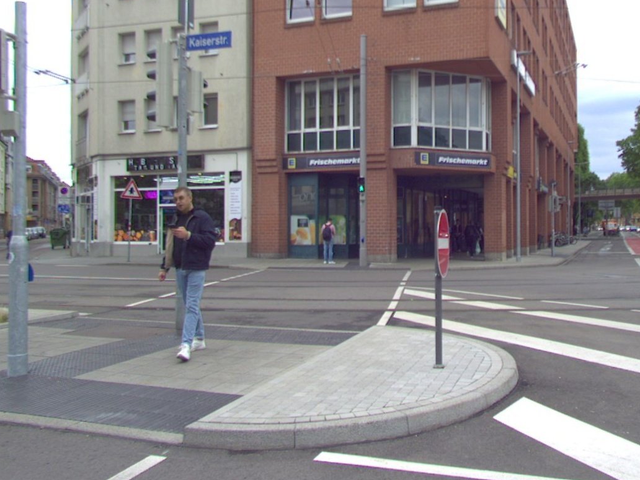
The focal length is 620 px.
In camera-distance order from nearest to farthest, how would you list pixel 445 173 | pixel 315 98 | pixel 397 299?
pixel 397 299
pixel 445 173
pixel 315 98

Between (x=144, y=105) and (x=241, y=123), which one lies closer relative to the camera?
(x=241, y=123)

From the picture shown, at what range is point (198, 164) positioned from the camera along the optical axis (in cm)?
2693

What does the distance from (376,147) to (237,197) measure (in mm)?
6447

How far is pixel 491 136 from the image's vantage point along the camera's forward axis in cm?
2515

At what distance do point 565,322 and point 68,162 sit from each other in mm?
30809

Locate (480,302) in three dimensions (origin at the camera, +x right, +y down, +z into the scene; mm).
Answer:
(3030, 1147, 11395)

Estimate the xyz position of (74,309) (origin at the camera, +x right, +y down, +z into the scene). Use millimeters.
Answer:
(-4194, 1160, 11384)

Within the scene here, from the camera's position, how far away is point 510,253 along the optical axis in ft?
94.3

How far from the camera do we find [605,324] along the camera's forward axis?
8231mm

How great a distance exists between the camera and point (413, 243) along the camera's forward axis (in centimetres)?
2761

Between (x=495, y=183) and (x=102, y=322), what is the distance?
1911cm

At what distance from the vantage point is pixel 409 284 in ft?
50.0

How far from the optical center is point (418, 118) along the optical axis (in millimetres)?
23481

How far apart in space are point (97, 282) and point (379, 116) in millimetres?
11330

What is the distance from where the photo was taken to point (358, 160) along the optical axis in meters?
24.2

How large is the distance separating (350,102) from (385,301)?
17.9 m

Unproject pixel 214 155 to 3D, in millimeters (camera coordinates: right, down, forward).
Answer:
(-4362, -3455, 26718)

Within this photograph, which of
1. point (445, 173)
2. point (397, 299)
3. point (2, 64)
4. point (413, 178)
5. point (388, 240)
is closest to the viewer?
point (2, 64)

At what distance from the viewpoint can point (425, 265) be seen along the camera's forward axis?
23399 mm

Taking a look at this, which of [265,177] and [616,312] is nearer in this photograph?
[616,312]

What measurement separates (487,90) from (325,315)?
1763 centimetres
